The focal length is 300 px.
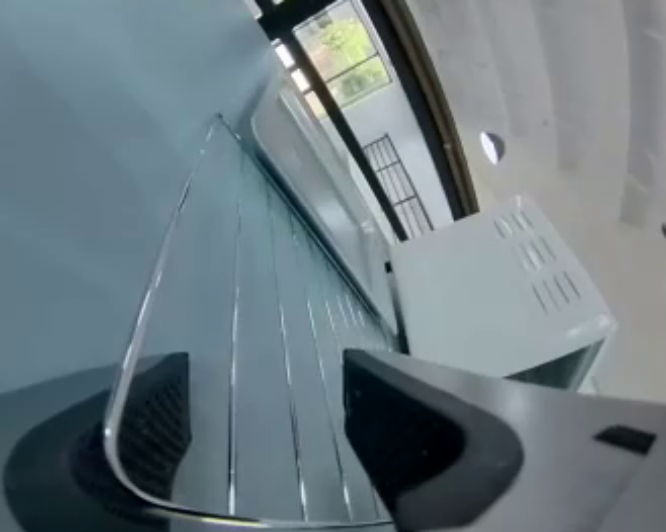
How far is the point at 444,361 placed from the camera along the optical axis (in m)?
0.39

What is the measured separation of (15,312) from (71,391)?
0.04 meters

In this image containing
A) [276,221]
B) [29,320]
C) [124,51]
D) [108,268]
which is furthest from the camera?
[276,221]

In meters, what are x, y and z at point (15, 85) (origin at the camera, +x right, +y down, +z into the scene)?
(-0.111, -0.060, 0.060)

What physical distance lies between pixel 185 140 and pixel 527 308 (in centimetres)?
42.2

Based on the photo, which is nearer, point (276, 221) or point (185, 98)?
point (185, 98)

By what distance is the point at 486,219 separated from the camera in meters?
0.48

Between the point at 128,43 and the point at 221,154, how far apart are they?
91 mm

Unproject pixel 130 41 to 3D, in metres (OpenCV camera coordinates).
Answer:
(-0.113, -0.127, 0.120)

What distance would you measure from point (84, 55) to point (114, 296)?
0.11 meters

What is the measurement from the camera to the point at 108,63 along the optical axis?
4.08 inches

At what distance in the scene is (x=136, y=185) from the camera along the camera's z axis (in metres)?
0.11

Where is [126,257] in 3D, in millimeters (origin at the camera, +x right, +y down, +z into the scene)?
(-78, -1, 101)

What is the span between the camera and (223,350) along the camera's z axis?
0.396ft

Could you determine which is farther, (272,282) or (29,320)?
(272,282)

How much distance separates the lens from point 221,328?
0.12m

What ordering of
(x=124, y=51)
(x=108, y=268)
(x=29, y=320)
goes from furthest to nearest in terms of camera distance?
(x=124, y=51) > (x=108, y=268) > (x=29, y=320)

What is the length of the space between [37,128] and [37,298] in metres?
0.06

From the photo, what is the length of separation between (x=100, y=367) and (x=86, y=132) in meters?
0.09

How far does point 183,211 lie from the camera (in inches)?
5.39

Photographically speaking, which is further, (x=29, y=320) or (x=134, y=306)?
(x=134, y=306)

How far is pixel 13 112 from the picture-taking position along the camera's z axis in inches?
2.36

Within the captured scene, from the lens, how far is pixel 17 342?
0.06 m
